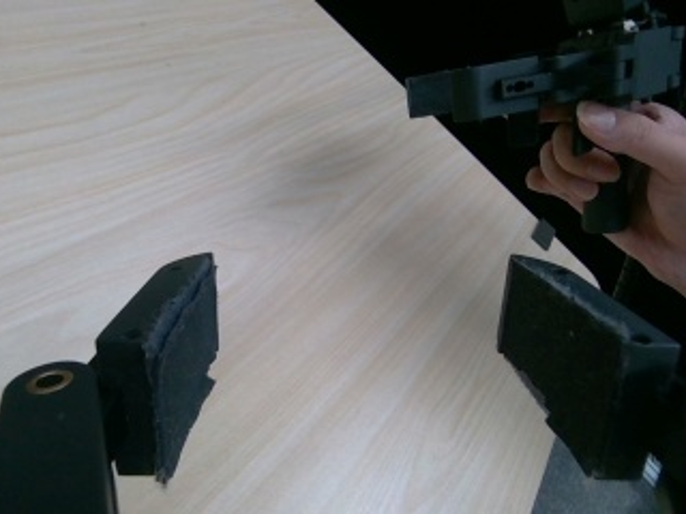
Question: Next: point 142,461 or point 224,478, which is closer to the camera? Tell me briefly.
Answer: point 142,461

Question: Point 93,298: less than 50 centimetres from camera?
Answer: yep

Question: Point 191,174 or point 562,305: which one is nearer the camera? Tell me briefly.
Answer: Point 562,305 is nearer the lens.

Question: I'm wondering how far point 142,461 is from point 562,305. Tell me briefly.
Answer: Approximately 7.3 centimetres.

